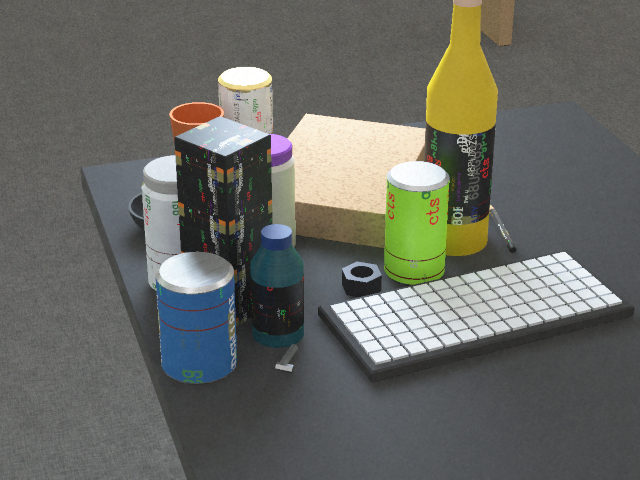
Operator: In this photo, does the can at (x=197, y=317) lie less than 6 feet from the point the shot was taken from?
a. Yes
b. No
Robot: a.
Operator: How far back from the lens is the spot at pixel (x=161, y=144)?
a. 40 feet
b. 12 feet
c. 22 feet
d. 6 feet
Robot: b.
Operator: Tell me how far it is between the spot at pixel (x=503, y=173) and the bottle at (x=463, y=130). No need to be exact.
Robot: 1 foot
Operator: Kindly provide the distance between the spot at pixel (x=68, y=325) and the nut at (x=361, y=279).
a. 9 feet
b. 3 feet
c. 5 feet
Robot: c.
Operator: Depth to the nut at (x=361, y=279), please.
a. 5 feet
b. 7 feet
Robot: a.
